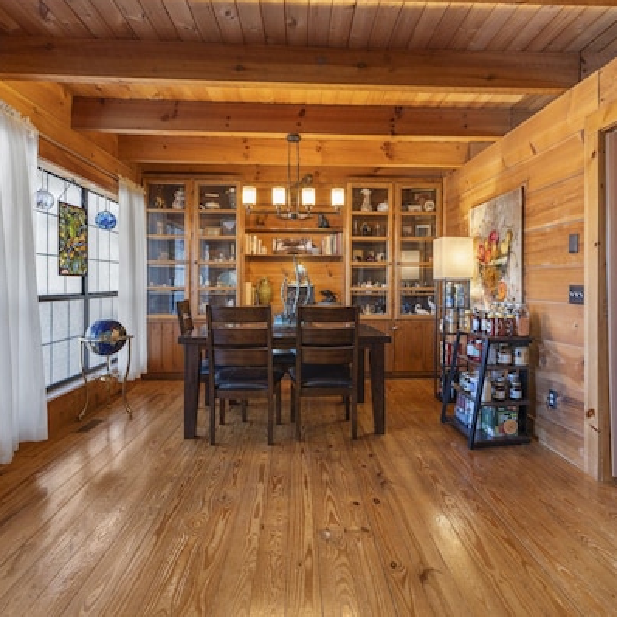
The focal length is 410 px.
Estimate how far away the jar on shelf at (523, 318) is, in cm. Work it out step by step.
Endpoints: (522, 304), (522, 336)
Actual size ≈ 23.2 cm
Size in pixels = 336 - 304 = 32 px
Distance = focal length * actual size / size in pixels = 410 * 23.2 / 32 = 297.2 cm
